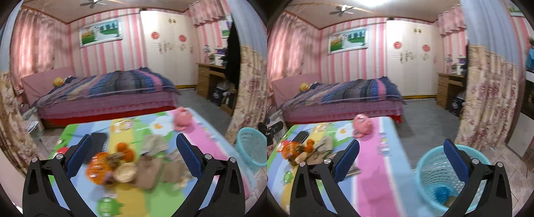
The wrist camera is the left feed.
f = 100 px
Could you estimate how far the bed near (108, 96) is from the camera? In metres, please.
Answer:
About 1.111 metres
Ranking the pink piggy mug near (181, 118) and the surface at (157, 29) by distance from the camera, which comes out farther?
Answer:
The surface at (157, 29)
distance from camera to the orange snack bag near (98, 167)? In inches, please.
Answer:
About 8.4 inches
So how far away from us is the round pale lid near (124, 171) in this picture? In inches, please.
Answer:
About 9.1 inches
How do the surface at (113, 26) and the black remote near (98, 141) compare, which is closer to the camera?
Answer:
The black remote near (98, 141)
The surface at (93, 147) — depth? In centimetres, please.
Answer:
About 33.1 centimetres
